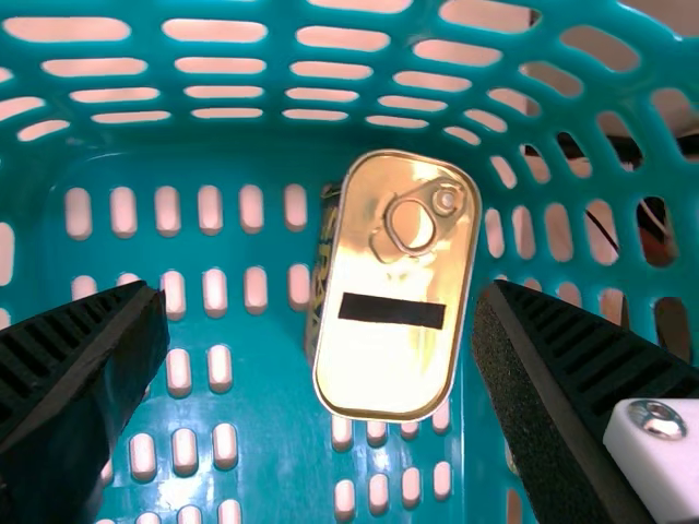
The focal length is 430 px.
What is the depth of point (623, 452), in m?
0.062
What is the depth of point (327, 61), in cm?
12.4
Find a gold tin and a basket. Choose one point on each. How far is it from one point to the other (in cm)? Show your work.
Gold tin: at (399, 229), depth ≈ 15.8 cm
Basket: at (178, 179), depth ≈ 18.2 cm
Difference in the image plane ≈ 9.4 cm
Depth difference = 18.2 - 15.8 = 2.4 cm
Straight-line distance = sqrt(difference in the image plane^2 + depth difference^2) = sqrt(9.4^2 + 2.4^2) = 9.7 cm
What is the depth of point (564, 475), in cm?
6.7
